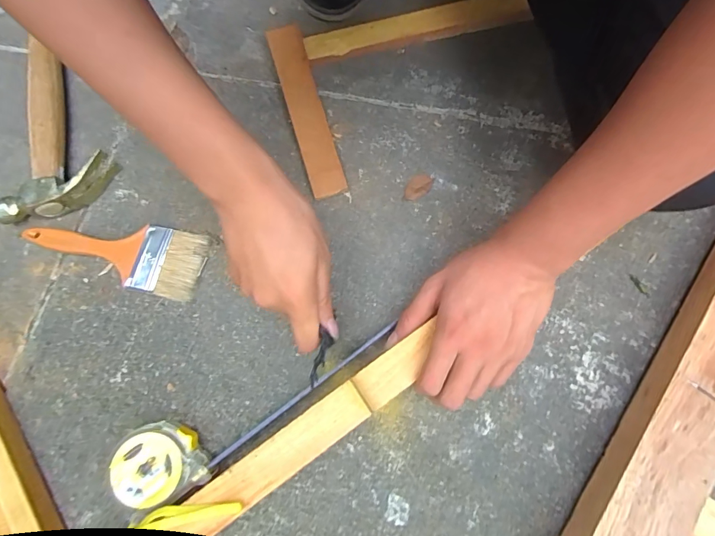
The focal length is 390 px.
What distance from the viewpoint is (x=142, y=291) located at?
38.8cm

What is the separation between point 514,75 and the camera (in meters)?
0.462

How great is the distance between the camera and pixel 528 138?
43.2 cm

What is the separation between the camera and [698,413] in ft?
0.982

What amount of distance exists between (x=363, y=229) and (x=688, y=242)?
32.4 cm

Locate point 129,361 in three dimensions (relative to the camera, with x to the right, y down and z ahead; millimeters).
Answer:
(-220, 90, 378)

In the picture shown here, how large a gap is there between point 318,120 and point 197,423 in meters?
0.329

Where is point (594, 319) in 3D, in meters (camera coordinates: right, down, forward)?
(0.224, 0.048, 0.370)

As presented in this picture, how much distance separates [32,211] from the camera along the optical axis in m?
0.413

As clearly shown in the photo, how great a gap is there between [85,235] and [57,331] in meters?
0.100

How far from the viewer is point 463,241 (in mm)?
399

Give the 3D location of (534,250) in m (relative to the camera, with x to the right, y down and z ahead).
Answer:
(0.126, -0.012, 0.280)

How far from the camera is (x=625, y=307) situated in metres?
0.372

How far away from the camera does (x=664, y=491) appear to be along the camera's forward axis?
286mm

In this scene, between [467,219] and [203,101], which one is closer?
[203,101]

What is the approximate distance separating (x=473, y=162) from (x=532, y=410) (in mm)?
256

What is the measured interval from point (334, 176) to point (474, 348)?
0.226 m

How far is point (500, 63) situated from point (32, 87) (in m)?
0.548

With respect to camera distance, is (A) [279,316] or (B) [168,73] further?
(A) [279,316]

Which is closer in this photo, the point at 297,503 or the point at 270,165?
the point at 270,165

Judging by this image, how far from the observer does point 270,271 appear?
29.1 cm

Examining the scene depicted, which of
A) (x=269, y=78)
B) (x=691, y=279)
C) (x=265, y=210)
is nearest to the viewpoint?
(x=265, y=210)

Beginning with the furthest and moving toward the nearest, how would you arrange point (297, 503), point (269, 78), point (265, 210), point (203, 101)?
1. point (269, 78)
2. point (297, 503)
3. point (265, 210)
4. point (203, 101)
